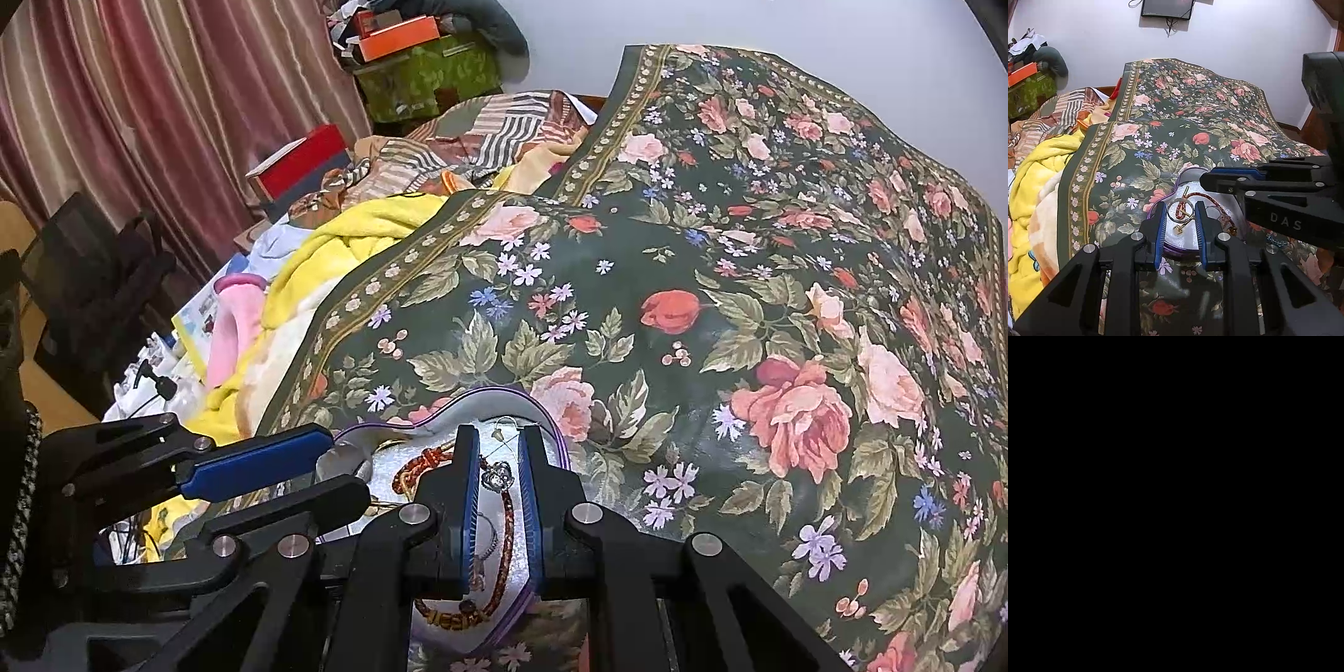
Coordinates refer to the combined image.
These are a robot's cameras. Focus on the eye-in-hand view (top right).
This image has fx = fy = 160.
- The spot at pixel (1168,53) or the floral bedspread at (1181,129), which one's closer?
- The floral bedspread at (1181,129)
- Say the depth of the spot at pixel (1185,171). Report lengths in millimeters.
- 177 millimeters
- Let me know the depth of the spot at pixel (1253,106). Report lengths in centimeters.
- 66.7 centimeters
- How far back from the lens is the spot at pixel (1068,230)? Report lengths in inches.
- 6.1 inches
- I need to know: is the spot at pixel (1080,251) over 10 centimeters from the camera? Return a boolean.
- False
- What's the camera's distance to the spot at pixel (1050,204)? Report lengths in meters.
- 0.170 meters
